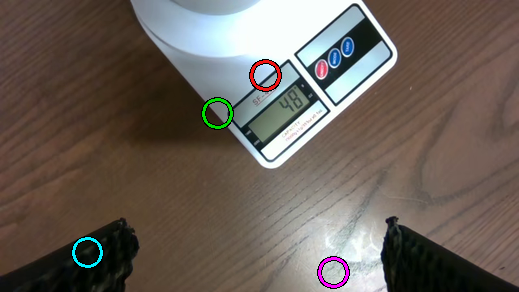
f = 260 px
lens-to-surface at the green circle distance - 21.2 centimeters
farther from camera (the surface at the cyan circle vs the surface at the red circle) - the surface at the red circle
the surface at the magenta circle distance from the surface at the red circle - 18.3 centimeters
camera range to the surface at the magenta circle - 23.7 centimeters
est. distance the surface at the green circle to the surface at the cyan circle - 15.1 centimeters
